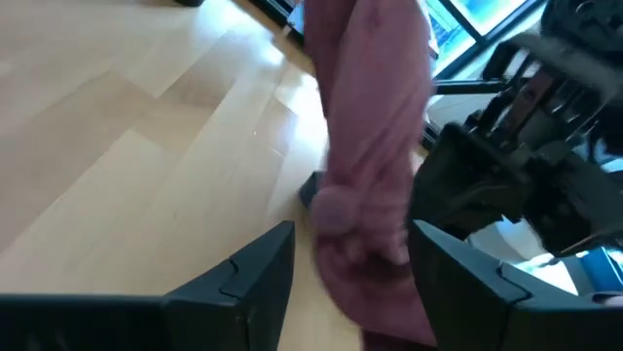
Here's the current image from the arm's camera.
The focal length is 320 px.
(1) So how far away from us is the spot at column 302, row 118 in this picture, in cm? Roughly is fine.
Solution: 46
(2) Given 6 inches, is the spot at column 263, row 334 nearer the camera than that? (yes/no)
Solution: yes
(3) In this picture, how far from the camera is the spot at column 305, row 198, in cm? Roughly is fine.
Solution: 37
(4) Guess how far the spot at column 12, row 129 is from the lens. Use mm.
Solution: 215
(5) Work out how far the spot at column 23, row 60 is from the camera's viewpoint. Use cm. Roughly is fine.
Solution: 24
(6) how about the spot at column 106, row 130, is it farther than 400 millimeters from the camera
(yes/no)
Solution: no
